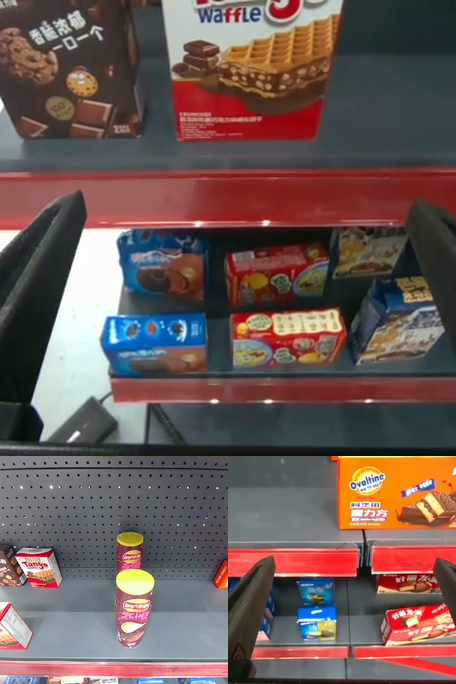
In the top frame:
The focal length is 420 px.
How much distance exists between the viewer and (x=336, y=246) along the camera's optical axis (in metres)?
0.572

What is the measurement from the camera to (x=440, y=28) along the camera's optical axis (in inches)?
14.96

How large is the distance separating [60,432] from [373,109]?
84.8 cm

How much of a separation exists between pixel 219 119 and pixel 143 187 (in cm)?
6.3

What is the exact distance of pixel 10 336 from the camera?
0.263 feet

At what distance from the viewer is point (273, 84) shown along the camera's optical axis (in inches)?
9.56

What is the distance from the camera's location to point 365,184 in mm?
258

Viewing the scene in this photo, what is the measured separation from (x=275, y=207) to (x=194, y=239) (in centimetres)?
25.8

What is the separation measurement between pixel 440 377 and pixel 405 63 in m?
0.410

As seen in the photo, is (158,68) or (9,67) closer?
(9,67)

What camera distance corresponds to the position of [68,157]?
251mm

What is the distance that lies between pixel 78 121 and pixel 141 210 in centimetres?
6.7

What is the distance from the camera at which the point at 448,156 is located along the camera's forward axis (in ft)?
0.869

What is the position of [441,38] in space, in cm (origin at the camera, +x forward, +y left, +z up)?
(36.8, -18.6, 16.5)

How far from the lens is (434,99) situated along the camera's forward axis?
0.308m

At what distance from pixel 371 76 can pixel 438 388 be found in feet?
1.457

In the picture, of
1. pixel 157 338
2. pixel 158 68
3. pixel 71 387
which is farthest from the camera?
pixel 71 387

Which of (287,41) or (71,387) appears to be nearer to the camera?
(287,41)

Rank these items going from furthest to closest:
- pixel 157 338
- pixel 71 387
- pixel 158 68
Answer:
pixel 71 387, pixel 157 338, pixel 158 68

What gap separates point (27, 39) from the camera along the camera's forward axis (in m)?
0.214

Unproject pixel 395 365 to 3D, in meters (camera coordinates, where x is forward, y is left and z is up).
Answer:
(0.557, -0.224, -0.184)

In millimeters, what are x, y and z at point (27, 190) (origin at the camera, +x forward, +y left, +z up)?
(250, 123, 23)

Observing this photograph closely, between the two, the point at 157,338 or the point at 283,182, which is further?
the point at 157,338
